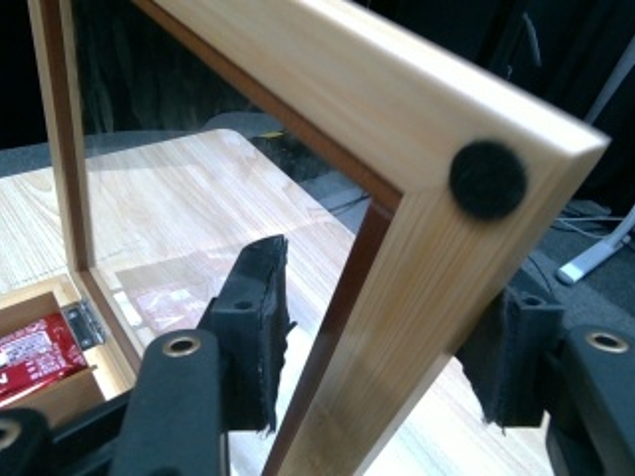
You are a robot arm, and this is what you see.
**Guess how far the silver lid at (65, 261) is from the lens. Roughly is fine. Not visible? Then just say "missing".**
missing

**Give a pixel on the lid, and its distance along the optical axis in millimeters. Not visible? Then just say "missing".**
(425, 189), 57 millimetres

